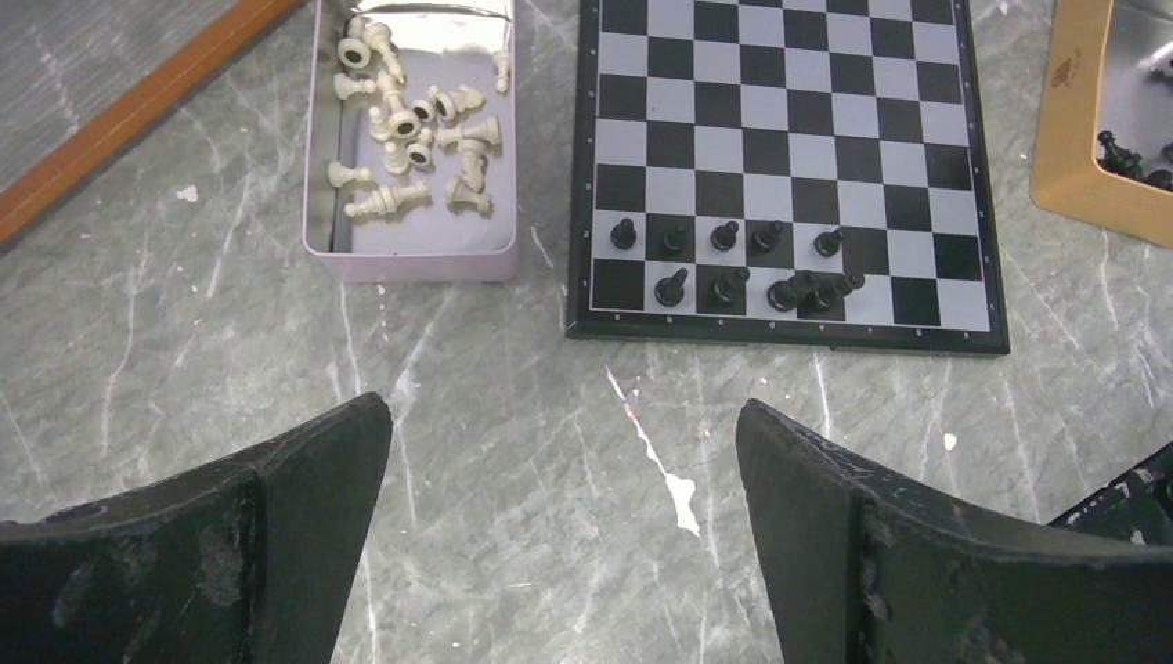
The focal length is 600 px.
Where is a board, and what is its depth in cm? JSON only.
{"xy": [771, 111], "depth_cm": 39.4}
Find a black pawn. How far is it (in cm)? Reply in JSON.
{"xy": [624, 228], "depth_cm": 35.5}
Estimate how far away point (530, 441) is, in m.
0.35
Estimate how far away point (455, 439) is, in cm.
35.2
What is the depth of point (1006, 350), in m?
0.37
